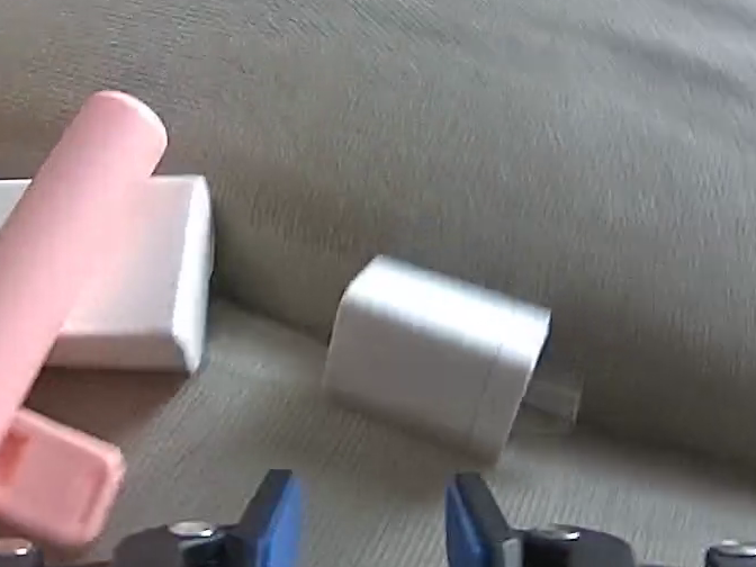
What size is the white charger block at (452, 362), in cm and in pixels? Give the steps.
Actual size: about 4.8 cm
Edges: (335, 320), (526, 389)
Size in pixels = sqrt((526 - 335)^2 + (389 - 320)^2) = 203 px
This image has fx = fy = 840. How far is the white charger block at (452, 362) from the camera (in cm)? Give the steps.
Distance = focal length * actual size / size in pixels = 840 * 4.8 / 203 = 19.9 cm
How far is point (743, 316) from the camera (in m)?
0.195
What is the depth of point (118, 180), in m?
0.200
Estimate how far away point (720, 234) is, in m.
0.200
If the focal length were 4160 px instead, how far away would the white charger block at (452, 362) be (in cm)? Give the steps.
Distance = focal length * actual size / size in pixels = 4160 * 4.8 / 203 = 98.4 cm
